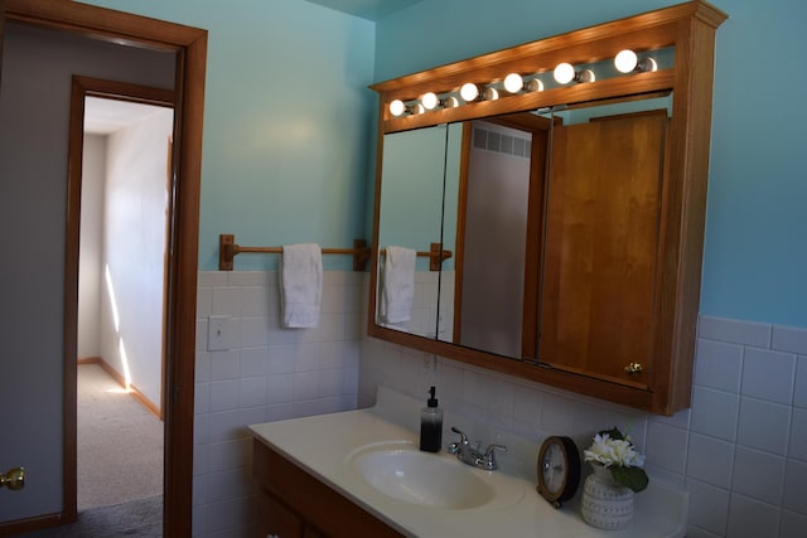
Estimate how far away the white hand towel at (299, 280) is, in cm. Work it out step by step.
Edges: (301, 243), (301, 329)
True span ≈ 31.6 cm
Span in pixels = 329 - 243 = 86 px
Focal length ≈ 660 px
Distance from the camera = focal length × true span / span in pixels = 660 × 31.6 / 86 = 242.5 cm
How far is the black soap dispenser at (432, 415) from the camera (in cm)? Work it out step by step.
Edges: (433, 385), (430, 453)
True span ≈ 21.1 cm
Span in pixels = √((433 - 430)² + (453 - 385)²) = 68 px
Distance from the camera = focal length × true span / span in pixels = 660 × 21.1 / 68 = 204.8 cm
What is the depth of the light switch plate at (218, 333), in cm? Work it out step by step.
Edges: (219, 315), (218, 351)
True span ≈ 12.6 cm
Span in pixels = √((219 - 218)² + (351 - 315)²) = 36 px
Distance from the camera = focal length × true span / span in pixels = 660 × 12.6 / 36 = 231.0 cm
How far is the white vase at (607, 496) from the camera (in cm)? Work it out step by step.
Edges: (603, 466), (603, 530)
True span ≈ 14.8 cm
Span in pixels = 530 - 466 = 64 px
Distance from the camera = focal length × true span / span in pixels = 660 × 14.8 / 64 = 152.6 cm
